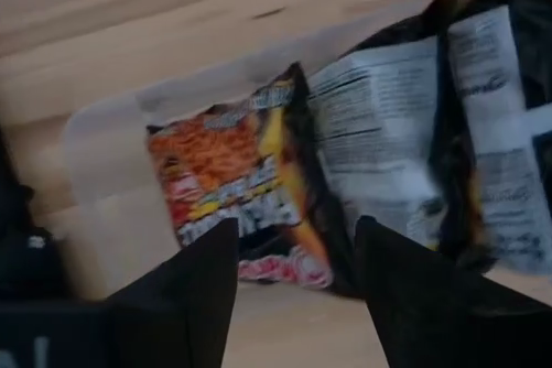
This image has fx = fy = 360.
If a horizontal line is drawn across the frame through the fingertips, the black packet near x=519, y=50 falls above it.
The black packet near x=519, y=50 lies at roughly 12.4 cm from the camera.
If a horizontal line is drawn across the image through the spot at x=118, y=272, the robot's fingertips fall above it.
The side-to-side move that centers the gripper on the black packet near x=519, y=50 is 7.8 cm to the right.
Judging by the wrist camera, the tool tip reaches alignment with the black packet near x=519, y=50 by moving up.
